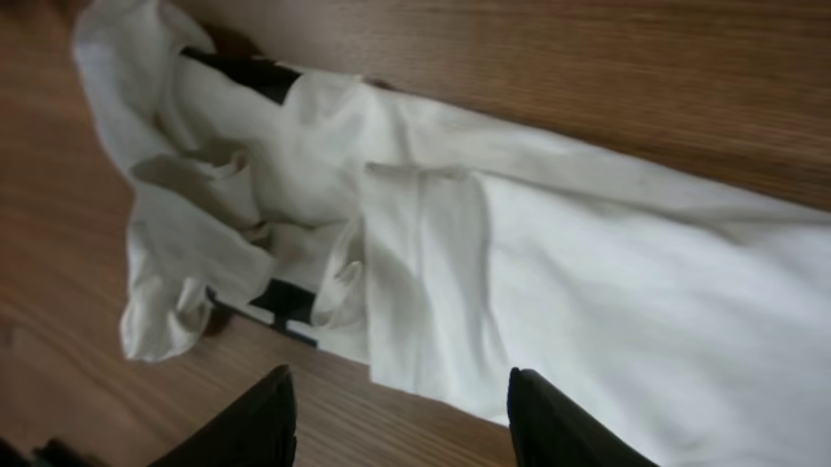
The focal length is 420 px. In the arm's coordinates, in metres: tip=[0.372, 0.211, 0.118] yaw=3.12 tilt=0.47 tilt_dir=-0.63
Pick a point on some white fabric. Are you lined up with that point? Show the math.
White fabric: at (555, 258)
Where the gripper would land: (501, 275)
Offset right in the image ≈ 0.022 m
Offset up in the image ≈ 0.009 m
Image right, in the arm's axes = (cos(yaw), sin(yaw)) = (cos(3.12), sin(3.12)) = (-1.000, 0.022)
Image up, in the arm's axes = (-sin(yaw), cos(yaw)) = (-0.022, -1.000)
Move = offset right · image right + offset up · image up = 0.022 · (-1.000, 0.022) + 0.009 · (-0.022, -1.000) = (-0.022, -0.009) m
New position = tip + move = (0.372, 0.211) + (-0.022, -0.009) = (0.350, 0.202) m
Distance to move = √((-0.022)² + (-0.009)²) = 0.024 m
Lined up (within 0.02 m)? 0.024 ≥ 0.02, so no
